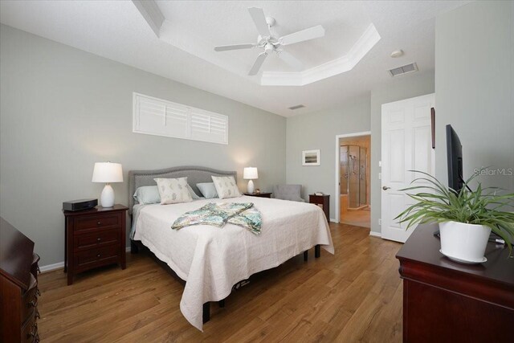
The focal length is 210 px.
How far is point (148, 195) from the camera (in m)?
3.010
